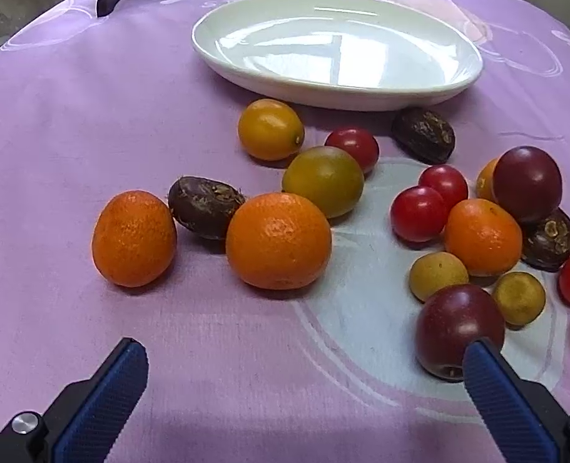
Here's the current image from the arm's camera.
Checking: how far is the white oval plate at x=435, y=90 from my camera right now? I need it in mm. 227 mm
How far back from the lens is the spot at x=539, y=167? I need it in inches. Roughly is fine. 6 in
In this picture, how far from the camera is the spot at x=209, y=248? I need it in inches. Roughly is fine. 7 in
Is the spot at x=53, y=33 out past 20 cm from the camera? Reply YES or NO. YES
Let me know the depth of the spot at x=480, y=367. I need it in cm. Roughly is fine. 9 cm
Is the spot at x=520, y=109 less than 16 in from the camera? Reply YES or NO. YES
